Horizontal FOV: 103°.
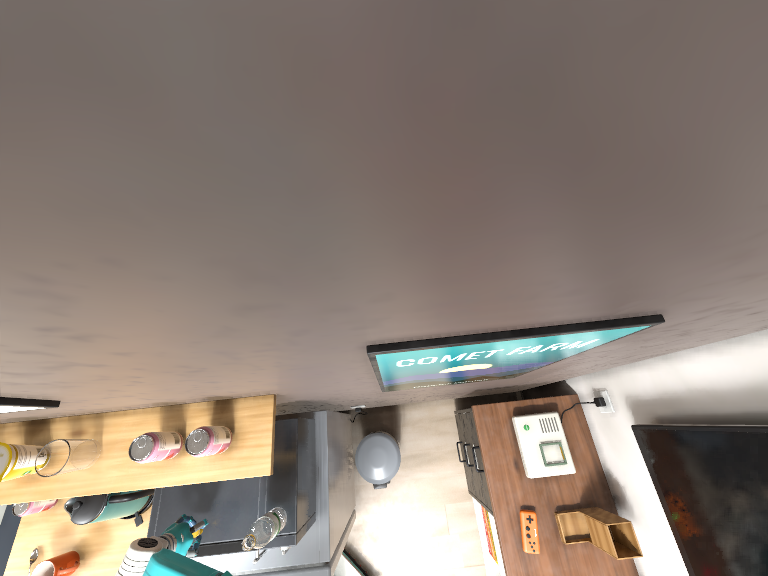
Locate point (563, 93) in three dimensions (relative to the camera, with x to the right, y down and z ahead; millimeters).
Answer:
(69, -75, 117)

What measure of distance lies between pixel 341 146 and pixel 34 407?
840 mm

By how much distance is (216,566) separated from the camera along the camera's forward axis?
1.112 m

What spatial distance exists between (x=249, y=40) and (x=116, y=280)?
20.0 centimetres

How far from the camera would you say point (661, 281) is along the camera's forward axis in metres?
0.327

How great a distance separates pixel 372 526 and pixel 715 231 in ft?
7.232

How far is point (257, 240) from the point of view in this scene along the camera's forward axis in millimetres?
185

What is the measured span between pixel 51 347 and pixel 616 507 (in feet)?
5.942

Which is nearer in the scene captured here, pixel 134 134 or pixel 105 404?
pixel 134 134

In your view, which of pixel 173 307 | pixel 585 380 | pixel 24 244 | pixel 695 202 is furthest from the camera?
pixel 585 380

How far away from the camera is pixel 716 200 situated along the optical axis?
19.5 centimetres

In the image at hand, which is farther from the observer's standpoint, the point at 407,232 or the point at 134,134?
the point at 407,232

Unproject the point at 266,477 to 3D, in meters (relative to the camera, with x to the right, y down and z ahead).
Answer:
(-0.378, 0.610, 0.984)

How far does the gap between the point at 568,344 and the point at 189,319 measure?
571mm

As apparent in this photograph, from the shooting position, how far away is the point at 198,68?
9.7 centimetres

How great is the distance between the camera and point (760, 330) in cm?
70.6

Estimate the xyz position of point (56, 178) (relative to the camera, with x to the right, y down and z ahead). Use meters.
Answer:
(-0.139, -0.046, 0.130)

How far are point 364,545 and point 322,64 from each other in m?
2.333

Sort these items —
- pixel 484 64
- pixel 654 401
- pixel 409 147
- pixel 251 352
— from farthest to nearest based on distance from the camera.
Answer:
pixel 654 401
pixel 251 352
pixel 409 147
pixel 484 64

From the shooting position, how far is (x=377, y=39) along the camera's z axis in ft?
0.311

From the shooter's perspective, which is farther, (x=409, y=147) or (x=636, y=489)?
(x=636, y=489)

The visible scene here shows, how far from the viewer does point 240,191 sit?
0.482 ft

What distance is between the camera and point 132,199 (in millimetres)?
145
